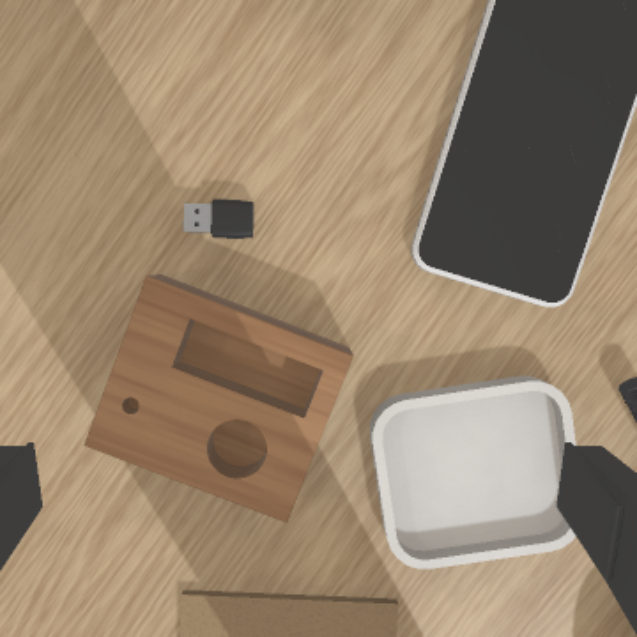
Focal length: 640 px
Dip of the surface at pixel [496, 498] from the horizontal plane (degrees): 0 deg
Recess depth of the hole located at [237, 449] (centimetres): 1.6 centimeters
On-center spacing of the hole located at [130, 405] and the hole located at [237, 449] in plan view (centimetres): 4.6 centimeters
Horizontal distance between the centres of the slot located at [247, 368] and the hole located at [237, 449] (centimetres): 3.3 centimeters
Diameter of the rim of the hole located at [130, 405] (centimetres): 0.7 centimeters
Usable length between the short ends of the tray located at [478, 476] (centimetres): 7.6 centimeters
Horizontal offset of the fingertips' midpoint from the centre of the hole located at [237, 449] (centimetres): 3.9 centimeters
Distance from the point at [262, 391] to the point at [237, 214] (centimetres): 7.5 centimeters
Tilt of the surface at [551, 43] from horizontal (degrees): 0 deg
